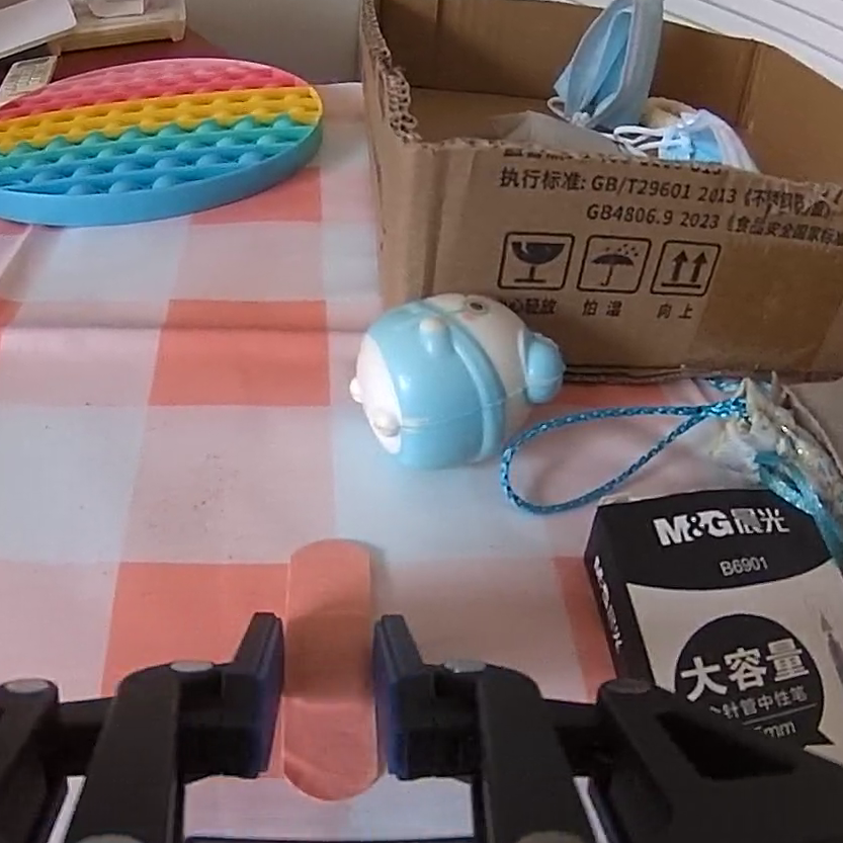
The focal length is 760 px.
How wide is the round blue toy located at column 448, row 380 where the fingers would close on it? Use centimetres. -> Best guess: 4.8 cm.
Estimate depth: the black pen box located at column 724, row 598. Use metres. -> I'd say 0.152 m.
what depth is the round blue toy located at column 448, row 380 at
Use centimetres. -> Roughly 18.0 cm.
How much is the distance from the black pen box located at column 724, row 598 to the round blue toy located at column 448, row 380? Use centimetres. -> 8.4 cm
